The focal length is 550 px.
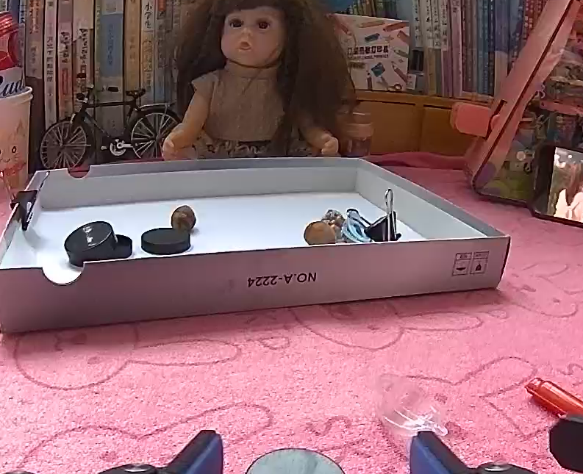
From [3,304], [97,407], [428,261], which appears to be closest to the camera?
[97,407]

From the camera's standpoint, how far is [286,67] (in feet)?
1.814

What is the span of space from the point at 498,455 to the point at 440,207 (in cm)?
24.6

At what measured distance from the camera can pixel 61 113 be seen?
595mm

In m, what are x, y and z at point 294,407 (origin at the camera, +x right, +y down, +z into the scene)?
(0.001, 0.068, 0.212)

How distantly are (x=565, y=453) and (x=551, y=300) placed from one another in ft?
0.649

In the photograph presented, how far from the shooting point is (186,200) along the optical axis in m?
0.473

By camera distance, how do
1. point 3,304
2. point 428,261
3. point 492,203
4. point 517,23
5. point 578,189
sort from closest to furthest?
point 3,304
point 428,261
point 578,189
point 492,203
point 517,23

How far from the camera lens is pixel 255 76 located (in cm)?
55.7

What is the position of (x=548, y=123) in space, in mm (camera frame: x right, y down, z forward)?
(273, -130, 538)

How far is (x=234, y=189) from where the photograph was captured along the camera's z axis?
0.495m

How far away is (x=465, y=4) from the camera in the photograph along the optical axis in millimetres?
710

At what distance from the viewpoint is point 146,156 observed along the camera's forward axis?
61.6cm

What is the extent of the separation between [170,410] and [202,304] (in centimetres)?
7.7

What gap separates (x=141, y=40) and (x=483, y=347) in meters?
0.534

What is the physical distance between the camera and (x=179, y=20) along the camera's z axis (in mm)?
611

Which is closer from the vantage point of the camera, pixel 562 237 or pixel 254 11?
pixel 562 237

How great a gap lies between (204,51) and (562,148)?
384mm

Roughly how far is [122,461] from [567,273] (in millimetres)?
342

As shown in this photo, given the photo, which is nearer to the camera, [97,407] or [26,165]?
[97,407]

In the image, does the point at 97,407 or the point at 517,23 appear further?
the point at 517,23

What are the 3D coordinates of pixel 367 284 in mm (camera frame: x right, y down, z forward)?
(42, 26, 305)

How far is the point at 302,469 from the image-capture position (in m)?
0.165
